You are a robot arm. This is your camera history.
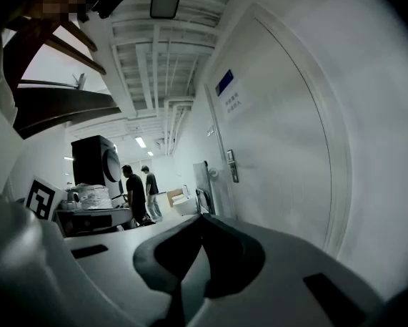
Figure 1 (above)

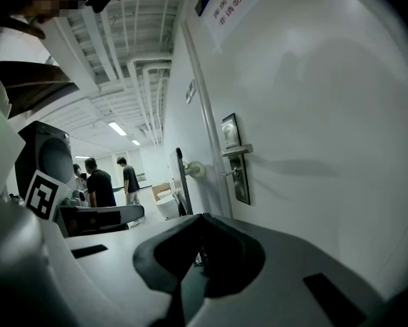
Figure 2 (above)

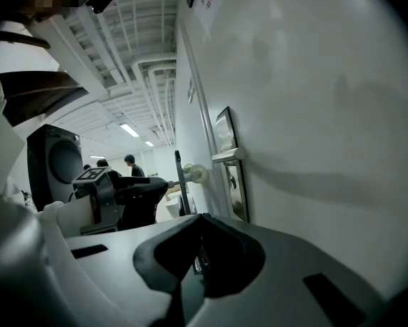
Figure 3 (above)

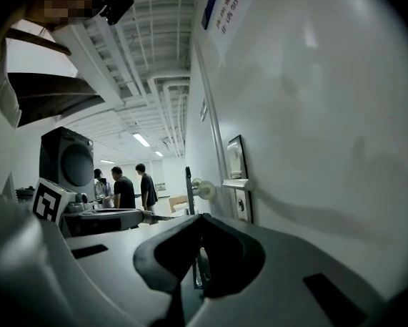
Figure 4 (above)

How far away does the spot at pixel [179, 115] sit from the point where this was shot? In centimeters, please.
~195.3 centimeters
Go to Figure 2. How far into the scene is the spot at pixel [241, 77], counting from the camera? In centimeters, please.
~25.6 centimeters
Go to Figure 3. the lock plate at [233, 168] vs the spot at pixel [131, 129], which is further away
The spot at pixel [131, 129]
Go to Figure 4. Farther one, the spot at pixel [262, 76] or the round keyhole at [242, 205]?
The round keyhole at [242, 205]
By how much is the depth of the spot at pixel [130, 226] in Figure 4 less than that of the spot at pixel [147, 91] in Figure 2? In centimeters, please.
124.0 centimeters
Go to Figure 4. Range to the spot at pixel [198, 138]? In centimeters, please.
~103.9 centimeters
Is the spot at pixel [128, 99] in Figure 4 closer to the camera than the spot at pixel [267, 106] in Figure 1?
No
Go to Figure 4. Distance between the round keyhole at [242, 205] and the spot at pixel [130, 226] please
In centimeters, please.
~28.7 centimeters
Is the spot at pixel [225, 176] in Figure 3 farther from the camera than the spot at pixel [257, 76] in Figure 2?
Yes
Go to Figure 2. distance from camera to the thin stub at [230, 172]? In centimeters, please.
~40.3 centimeters
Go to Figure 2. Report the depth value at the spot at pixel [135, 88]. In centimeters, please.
~122.2 centimeters
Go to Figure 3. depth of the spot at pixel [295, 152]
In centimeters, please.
~12.6 centimeters
